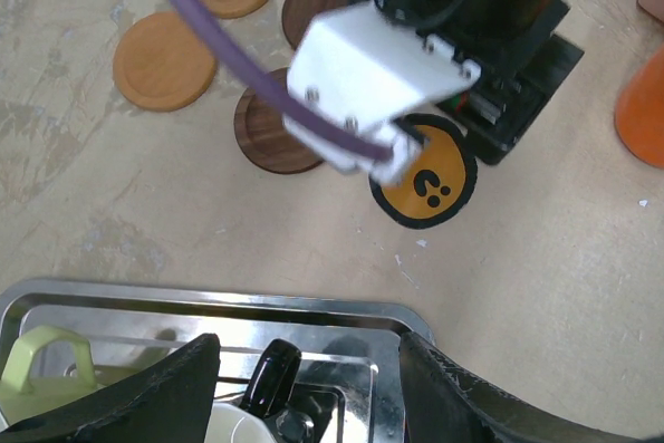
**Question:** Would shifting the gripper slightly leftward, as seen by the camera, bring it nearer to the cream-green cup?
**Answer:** Yes.

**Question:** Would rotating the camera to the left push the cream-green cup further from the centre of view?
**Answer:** No.

